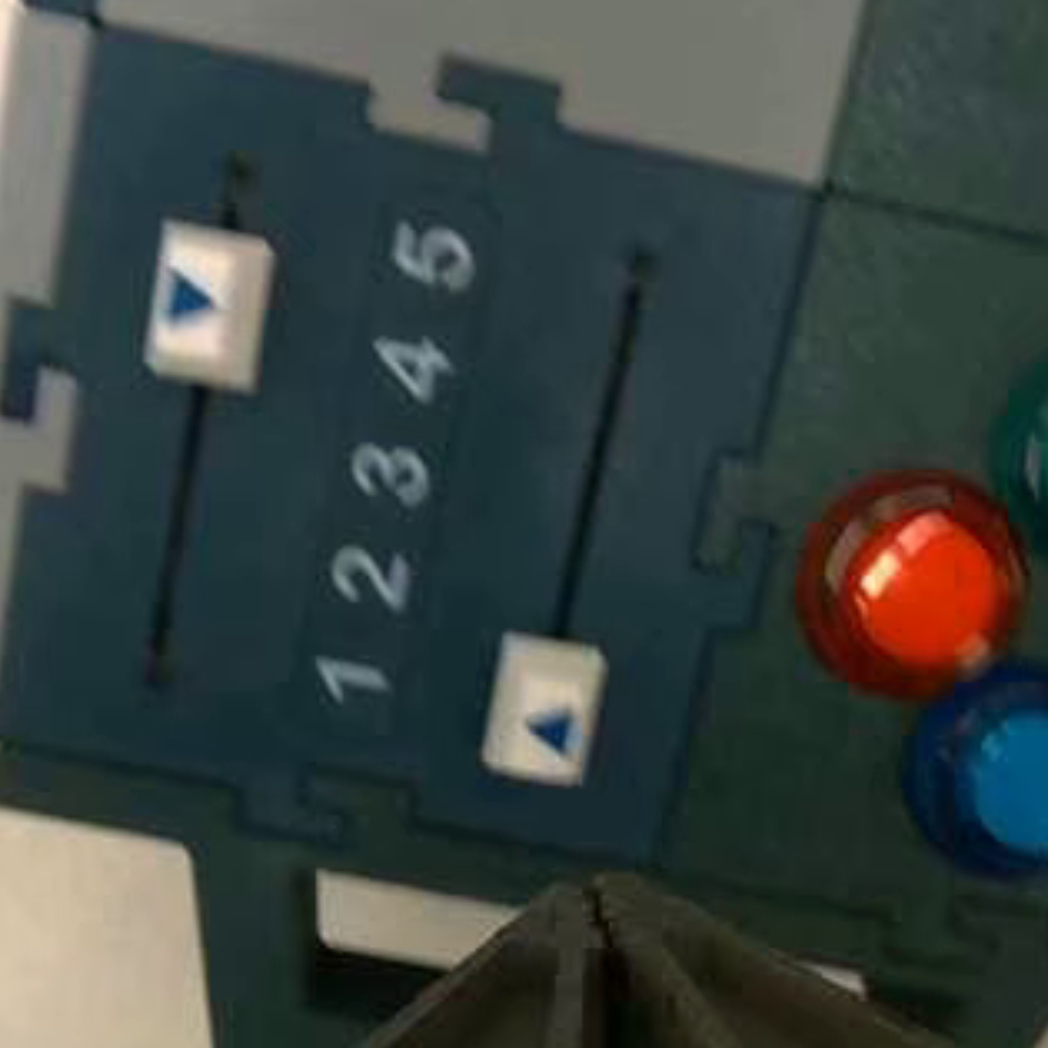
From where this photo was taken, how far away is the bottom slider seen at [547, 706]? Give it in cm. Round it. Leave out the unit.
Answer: 19
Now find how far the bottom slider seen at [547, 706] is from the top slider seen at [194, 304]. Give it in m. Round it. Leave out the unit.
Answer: 0.07
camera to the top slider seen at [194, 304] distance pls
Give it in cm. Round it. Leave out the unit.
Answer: 18
